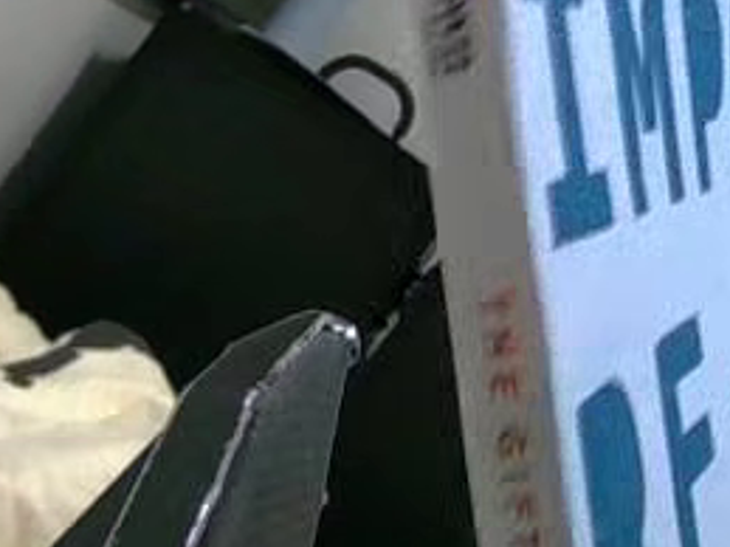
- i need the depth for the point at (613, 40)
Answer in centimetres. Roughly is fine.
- The point at (613, 40) sits about 17 centimetres away.
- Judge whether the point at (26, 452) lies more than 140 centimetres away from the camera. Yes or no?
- No.
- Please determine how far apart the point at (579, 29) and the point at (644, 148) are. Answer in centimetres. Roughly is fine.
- The distance is about 3 centimetres.
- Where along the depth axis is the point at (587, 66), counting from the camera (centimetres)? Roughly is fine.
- Depth: 16 centimetres.
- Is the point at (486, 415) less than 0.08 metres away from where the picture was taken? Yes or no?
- No.
